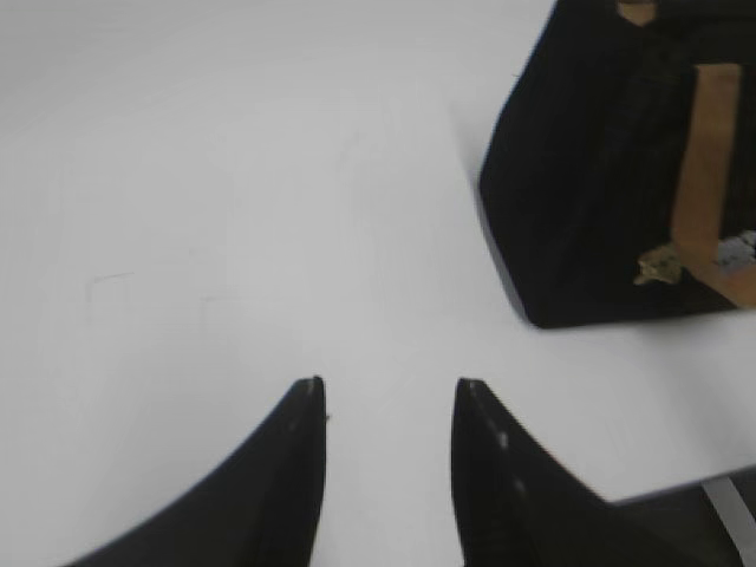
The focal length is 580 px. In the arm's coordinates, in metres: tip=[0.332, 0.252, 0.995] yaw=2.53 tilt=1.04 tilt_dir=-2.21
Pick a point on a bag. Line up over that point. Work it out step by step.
Bag: pixel (592, 178)
Where the gripper would land: below the picture
Error right in the picture ≈ 0.125 m
Error up in the picture ≈ 0.202 m
Picture right, in the arm's axes = (cos(yaw), sin(yaw)) = (cos(2.53), sin(2.53)) = (-0.819, 0.574)
Picture up, in the arm's axes = (-sin(yaw), cos(yaw)) = (-0.574, -0.819)
Move = error right × picture right + error up × picture up = 0.125 × (-0.819, 0.574) + 0.202 × (-0.574, -0.819) = (-0.218, -0.094) m
New position = tip + move = (0.332, 0.252) + (-0.218, -0.094) = (0.114, 0.158) m
Length of the move = √((-0.218)² + (-0.094)²) = 0.237 m
Lined up already (within 0.02 m)? 0.237 ≥ 0.02, so no
